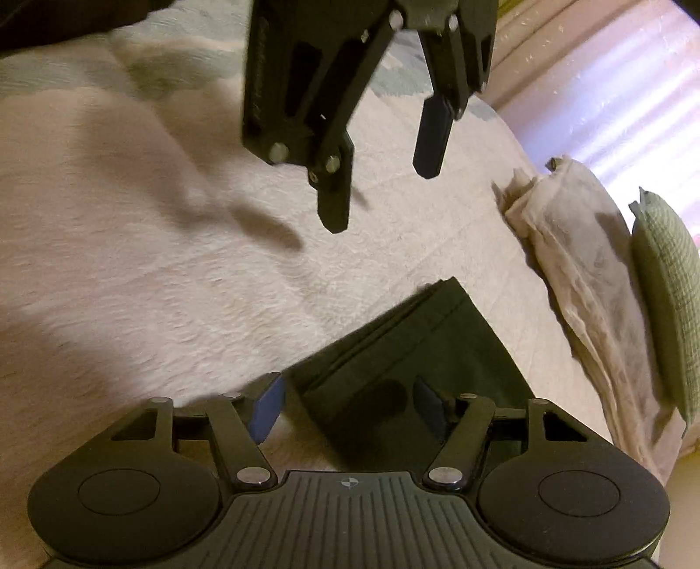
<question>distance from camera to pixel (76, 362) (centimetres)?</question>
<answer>8.8cm</answer>
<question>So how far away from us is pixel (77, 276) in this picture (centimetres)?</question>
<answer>9.7cm</answer>
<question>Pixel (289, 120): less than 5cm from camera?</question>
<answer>no</answer>
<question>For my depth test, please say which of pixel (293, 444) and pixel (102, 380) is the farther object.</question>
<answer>pixel (293, 444)</answer>
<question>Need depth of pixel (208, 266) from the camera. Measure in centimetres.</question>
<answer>13.4cm</answer>
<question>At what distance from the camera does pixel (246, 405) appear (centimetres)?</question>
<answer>8.8cm</answer>
